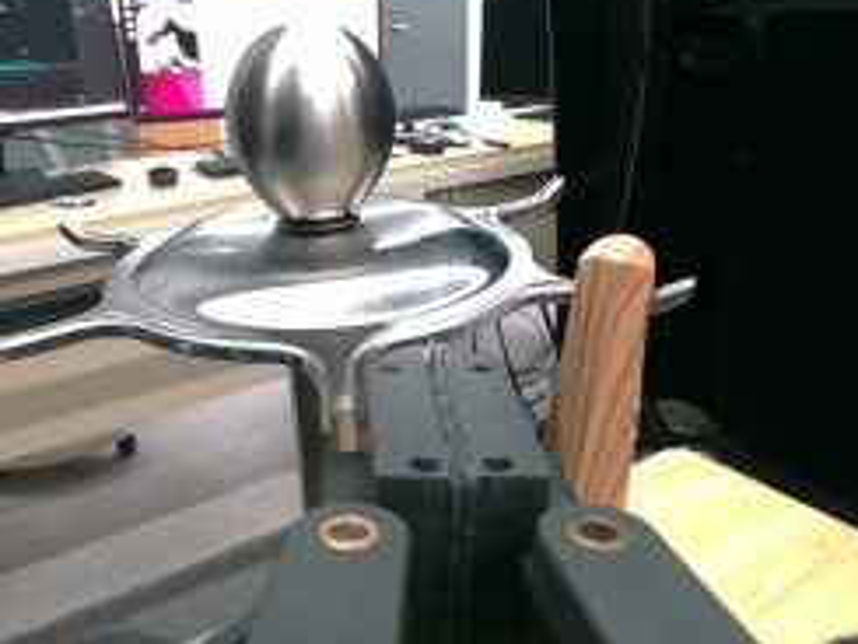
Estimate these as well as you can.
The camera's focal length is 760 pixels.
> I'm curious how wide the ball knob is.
Roughly 3.2 centimetres.
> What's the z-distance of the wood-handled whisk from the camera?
It's about 13.9 centimetres away.
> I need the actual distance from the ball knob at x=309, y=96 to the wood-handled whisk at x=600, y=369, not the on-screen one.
I'd say 7.3 centimetres.
